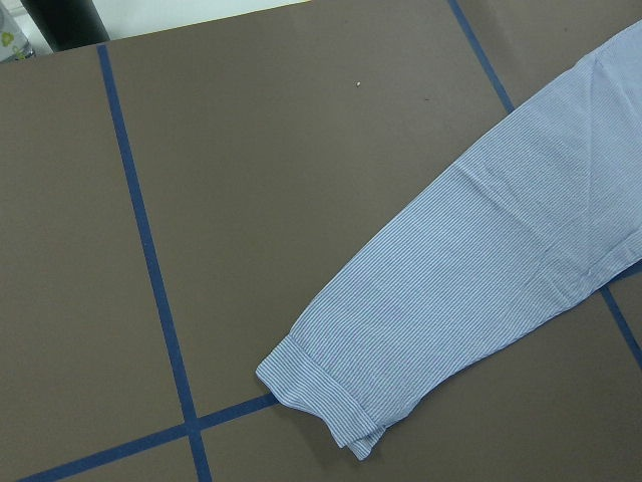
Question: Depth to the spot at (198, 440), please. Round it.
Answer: 15 inches.

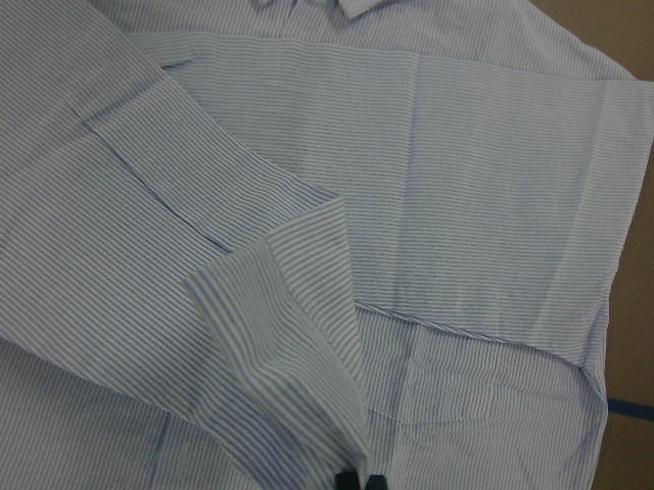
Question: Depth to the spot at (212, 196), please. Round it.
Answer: 12 inches.

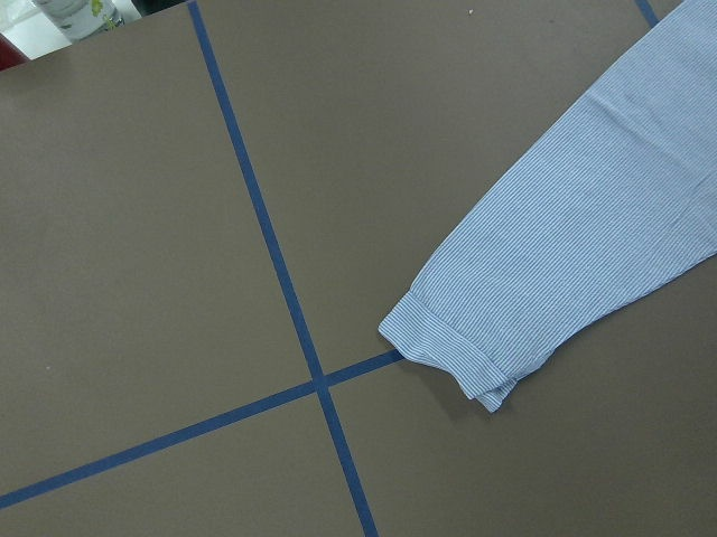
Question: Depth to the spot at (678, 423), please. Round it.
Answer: 16 inches.

